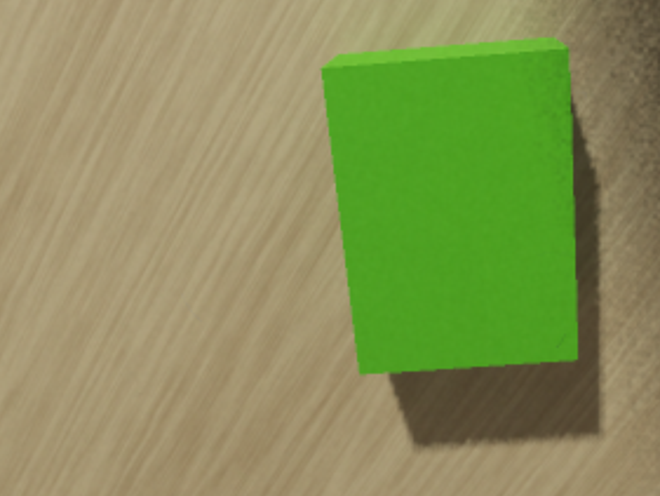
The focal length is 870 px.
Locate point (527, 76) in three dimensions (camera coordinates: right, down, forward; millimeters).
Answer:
(39, -34, 171)

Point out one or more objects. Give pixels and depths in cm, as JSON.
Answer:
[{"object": "block", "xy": [456, 203], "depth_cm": 18.1}]

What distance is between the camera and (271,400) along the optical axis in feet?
0.77

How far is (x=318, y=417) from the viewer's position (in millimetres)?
233

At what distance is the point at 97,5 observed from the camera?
0.21 metres

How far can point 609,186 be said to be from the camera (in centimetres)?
20.3

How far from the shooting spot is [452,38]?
0.651 feet

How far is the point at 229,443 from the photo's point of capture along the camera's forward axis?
0.24 m

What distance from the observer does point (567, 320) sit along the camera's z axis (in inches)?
7.30

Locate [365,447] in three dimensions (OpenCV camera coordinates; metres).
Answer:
(0.010, 0.054, 0.234)

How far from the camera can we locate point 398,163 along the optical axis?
0.18 m
